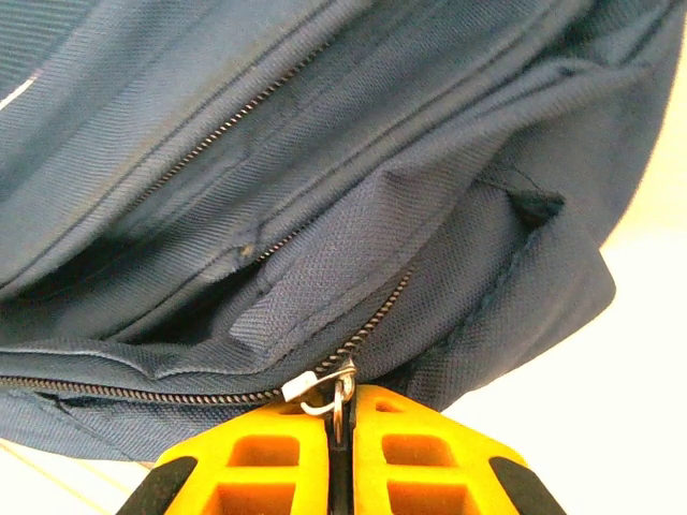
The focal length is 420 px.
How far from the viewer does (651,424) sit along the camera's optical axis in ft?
0.499

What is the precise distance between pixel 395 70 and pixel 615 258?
0.357 feet

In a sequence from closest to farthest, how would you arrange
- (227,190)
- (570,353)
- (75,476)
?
(227,190) < (570,353) < (75,476)

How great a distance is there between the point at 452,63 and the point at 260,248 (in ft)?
0.196

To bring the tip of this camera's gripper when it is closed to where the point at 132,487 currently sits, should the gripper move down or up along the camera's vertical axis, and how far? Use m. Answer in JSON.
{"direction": "down", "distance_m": 0.116}

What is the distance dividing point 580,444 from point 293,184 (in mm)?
153

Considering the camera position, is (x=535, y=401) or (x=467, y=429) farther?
(x=535, y=401)

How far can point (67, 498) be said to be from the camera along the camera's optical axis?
0.301 meters

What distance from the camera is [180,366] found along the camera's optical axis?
0.275 feet

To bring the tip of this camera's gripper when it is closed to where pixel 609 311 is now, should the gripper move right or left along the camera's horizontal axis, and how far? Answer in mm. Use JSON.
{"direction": "right", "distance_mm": 95}

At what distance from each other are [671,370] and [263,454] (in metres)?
0.149

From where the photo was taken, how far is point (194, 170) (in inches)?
3.99

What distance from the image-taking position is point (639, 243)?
14.4 cm

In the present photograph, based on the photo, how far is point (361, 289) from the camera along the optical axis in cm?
8.5

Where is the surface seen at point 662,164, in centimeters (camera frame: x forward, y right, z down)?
(13.7, 10.5, -3.0)

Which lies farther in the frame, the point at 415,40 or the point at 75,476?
the point at 75,476

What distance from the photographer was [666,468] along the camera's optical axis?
153mm

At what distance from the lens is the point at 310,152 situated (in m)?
0.095

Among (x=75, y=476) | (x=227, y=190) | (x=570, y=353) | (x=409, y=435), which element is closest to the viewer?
(x=409, y=435)

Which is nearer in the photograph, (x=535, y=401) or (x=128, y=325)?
(x=128, y=325)

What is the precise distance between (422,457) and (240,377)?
0.123ft

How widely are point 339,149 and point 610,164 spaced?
8.0 cm

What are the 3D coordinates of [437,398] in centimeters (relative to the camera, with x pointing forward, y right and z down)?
(9.9, 2.2, 3.4)

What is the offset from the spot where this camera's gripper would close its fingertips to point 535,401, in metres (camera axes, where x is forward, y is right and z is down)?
(0.073, 0.075, 0.022)

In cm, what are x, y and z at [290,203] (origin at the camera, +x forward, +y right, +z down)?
(9.5, -1.3, -1.2)

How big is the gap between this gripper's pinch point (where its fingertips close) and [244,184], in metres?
0.059

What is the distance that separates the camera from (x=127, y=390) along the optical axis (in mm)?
85
